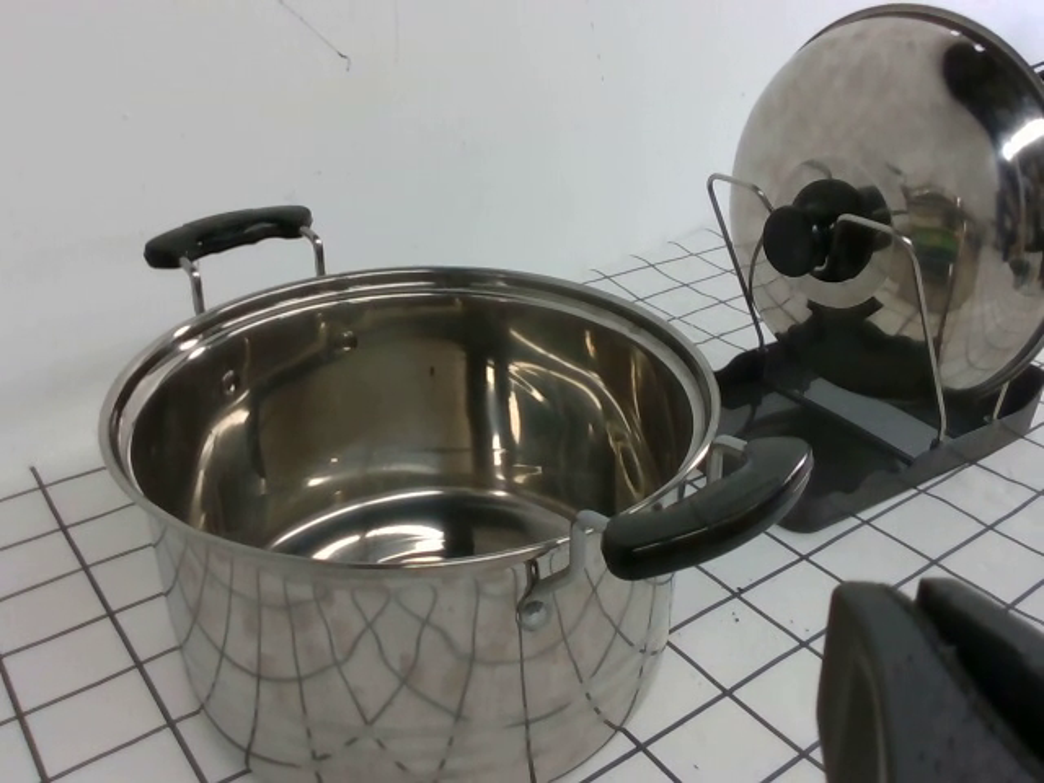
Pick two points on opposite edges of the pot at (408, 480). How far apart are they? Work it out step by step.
Real size ≈ 20.9 cm
Opposite edges: (101, 442), (669, 600)
Size in pixels = √((669 − 101)² + (600 − 442)²) = 590 px
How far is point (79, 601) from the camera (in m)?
0.458
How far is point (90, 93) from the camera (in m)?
0.502
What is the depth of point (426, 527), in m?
0.499
